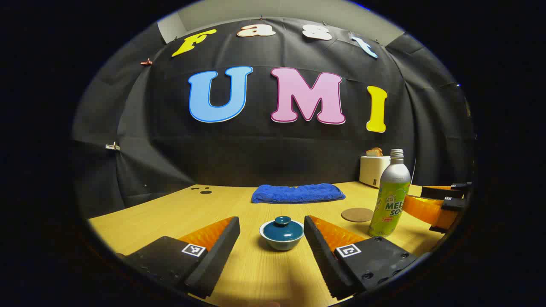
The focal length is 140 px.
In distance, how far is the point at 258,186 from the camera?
26.19 inches

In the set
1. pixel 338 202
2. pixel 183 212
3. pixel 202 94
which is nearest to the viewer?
pixel 183 212

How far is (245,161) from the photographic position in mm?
632

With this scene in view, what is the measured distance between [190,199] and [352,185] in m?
0.763

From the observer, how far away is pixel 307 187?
1.901 ft

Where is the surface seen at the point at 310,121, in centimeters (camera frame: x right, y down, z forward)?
(17.8, -18.5, 59.4)

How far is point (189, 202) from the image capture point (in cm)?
40.7

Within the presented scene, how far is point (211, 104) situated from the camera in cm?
54.3

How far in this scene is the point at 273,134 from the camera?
0.605 metres

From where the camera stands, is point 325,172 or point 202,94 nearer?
point 202,94

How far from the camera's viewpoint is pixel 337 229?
9.7 centimetres

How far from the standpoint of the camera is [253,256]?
16.8cm

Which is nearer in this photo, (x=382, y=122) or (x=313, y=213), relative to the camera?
(x=313, y=213)

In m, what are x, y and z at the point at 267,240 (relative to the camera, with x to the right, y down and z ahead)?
(-0.007, 0.152, 0.179)

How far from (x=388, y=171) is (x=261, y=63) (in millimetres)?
705

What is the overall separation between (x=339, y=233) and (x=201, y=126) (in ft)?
2.185

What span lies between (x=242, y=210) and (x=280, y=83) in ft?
1.998

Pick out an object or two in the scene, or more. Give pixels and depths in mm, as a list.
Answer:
- light wooden table [170,213]: 286 mm
- teacup [281,238]: 170 mm
- coaster [357,214]: 286 mm
- blue towel [297,192]: 506 mm
